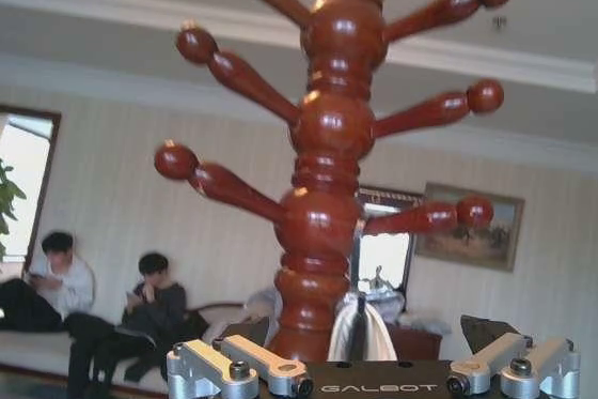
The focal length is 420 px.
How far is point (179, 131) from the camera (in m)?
3.541
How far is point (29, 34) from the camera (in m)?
2.980
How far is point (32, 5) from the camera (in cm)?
254.2
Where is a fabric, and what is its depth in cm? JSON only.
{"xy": [29, 312], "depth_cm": 292.5}
